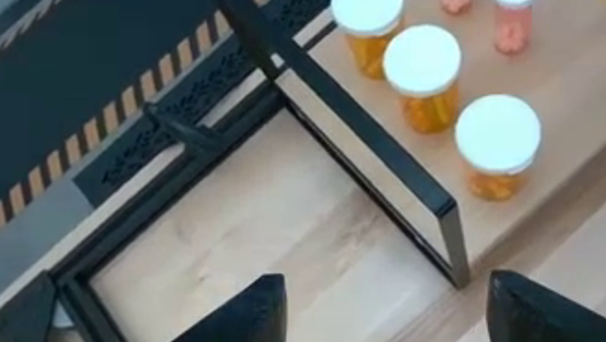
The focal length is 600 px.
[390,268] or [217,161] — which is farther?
[217,161]

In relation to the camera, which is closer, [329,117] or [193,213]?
[329,117]

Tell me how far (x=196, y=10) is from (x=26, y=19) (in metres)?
0.548

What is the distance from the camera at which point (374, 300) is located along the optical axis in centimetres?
41.9

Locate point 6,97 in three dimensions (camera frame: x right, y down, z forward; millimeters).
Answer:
(-823, -203, 1707)

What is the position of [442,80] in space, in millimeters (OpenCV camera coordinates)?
(80, -52, 343)

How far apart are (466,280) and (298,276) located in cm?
12.2

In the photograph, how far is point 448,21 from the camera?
43.1cm

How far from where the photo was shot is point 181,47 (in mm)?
1594

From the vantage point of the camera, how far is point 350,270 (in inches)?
16.97

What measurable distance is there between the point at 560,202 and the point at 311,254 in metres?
0.182

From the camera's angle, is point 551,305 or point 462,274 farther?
point 462,274

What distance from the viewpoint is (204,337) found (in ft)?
0.256

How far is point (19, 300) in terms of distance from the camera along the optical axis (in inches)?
18.42

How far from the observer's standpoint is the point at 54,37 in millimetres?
1737

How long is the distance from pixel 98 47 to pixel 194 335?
1.724 m

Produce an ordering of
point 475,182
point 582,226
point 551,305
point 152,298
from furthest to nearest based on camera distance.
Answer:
point 152,298 > point 582,226 > point 475,182 > point 551,305

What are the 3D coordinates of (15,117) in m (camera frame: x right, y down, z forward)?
(-0.782, -0.144, 1.671)

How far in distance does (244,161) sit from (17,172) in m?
1.318

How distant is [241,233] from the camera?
0.463 meters

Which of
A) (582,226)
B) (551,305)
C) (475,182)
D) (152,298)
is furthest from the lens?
(152,298)

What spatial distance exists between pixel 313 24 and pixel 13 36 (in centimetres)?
155.3

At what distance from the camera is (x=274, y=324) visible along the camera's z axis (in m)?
0.088
